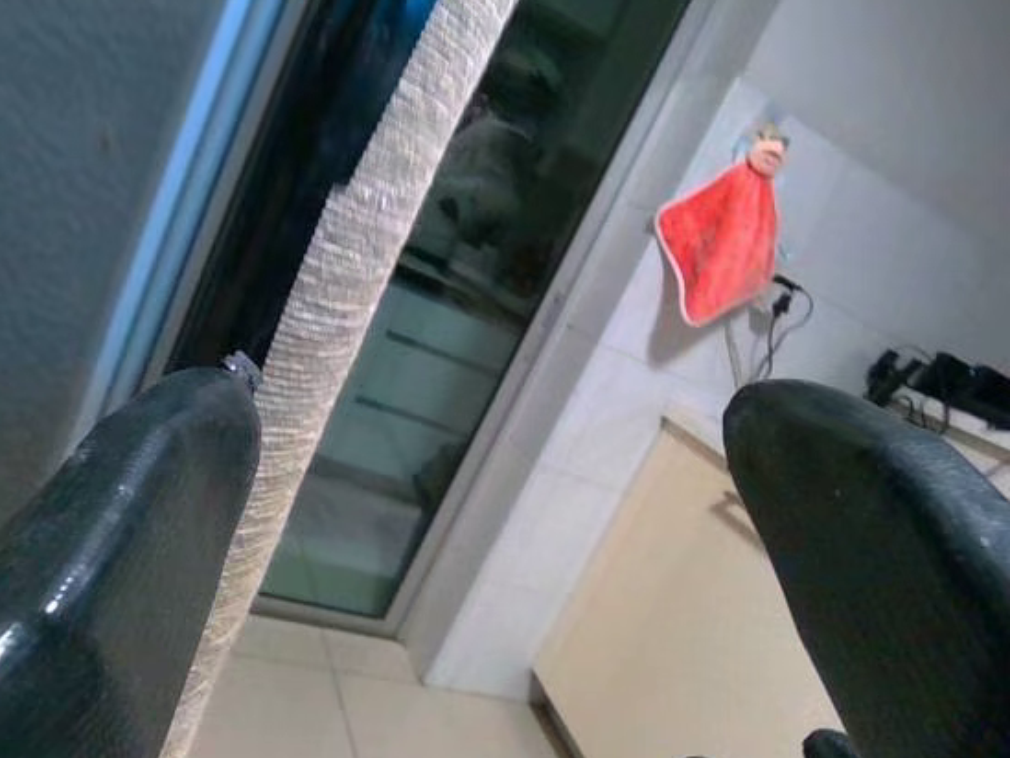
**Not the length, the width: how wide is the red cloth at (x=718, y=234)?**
About 17 cm.

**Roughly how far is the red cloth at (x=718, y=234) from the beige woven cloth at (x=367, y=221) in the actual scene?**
About 107 cm.

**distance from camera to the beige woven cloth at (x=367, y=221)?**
About 13 cm.

